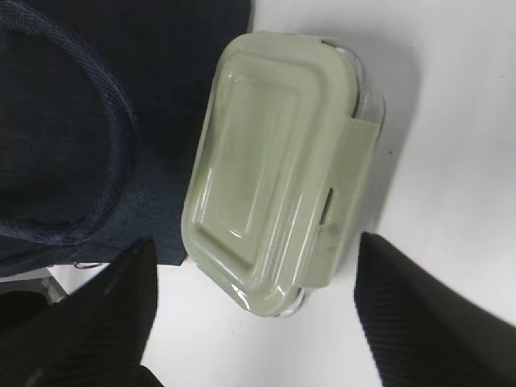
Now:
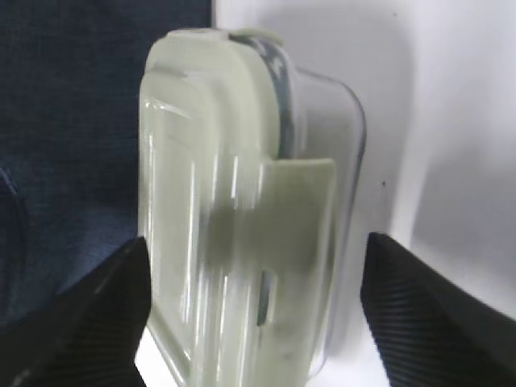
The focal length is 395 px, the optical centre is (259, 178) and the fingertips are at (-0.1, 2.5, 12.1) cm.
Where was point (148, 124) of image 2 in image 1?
[228, 92]
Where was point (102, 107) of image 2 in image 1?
[166, 75]
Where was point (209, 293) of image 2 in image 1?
[285, 205]
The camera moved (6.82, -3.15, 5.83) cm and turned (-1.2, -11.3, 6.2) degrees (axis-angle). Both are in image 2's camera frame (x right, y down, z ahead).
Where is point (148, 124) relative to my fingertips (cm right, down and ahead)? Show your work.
Match in image 1: (228, 92)
Lens distortion: small
Corrected for the turn = (228, 92) rotated by (1.2, 11.3, -6.2) degrees = (296, 83)
Parallax in x = 296 − 148 = 148 px
Pixels from centre = 296 − 259 = 37 px
Depth = (focal length × move right − pixels from centre × move ahead) ÷ parallax = (395 × 6.82 − 37 × 5.83) ÷ 148 = (2693.9 − 215.71) ÷ 148 = 2478.19 ÷ 148 = 16.7 cm
Right of the camera = (x − centre x) × depth ÷ focal length = (148 − 259) × 16.7 ÷ 395 = -4.7 cm
Down from the camera = (y − centre y) × depth ÷ focal length = (124 − 178) × 16.7 ÷ 395 = -2.3 cm
Offset = (right, down, depth) − fingertips = (-4.7, -2.3, 16.7) − (-0.1, 2.5, 12.1) = (-4.6, -4.8, 4.6) cm
Would closing now pinch that exact spot? no
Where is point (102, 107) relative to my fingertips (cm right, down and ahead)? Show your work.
Match in image 1: (166, 75)
Lens distortion: small
Corrected for the turn = (166, 75) rotated by (1.2, 11.3, -6.2) degrees = (234, 75)
Parallax in x = 234 − 102 = 132 px
Pixels from centre = 234 − 259 = -25 px
Depth = (focal length × move right − pixels from centre × move ahead) ÷ parallax = (395 × 6.82 − (-25) × 5.83) ÷ 132 = (2693.9 − (-145.75)) ÷ 132 = 2839.65 ÷ 132 = 21.5 cm
Right of the camera = (x − centre x) × depth ÷ focal length = (102 − 259) × 21.5 ÷ 395 = -8.5 cm
Down from the camera = (y − centre y) × depth ÷ focal length = (107 − 178) × 21.5 ÷ 395 = -3.9 cm
Offset = (right, down, depth) − fingertips = (-8.5, -3.9, 21.5) − (-0.1, 2.5, 12.1) = (-8.4, -6.4, 9.4) cm
Would closing now pinch that exact spot? no
